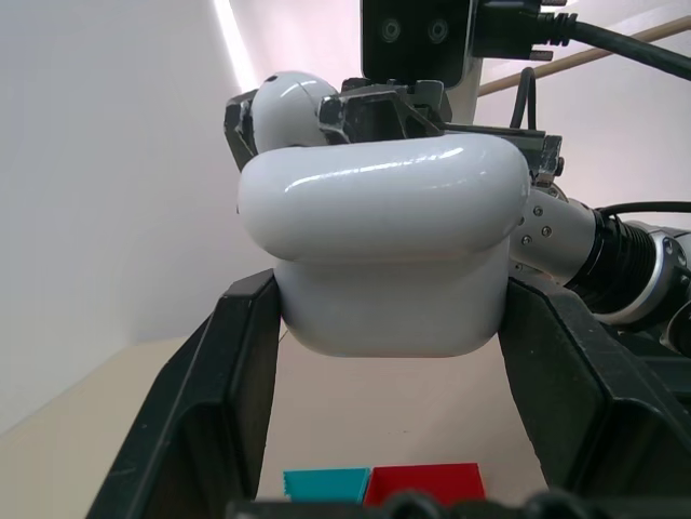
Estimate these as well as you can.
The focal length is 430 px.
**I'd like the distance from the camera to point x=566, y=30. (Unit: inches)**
About 5.8 in from the camera.

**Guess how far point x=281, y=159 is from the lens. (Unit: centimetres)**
I'd estimate 7.4 cm.

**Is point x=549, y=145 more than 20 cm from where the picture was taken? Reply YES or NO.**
NO

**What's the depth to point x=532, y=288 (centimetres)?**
Looks like 8.0 cm.

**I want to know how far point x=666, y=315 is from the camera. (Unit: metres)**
Estimated at 0.244 m.

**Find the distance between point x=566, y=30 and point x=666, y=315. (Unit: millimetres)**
Best guess: 183 mm.

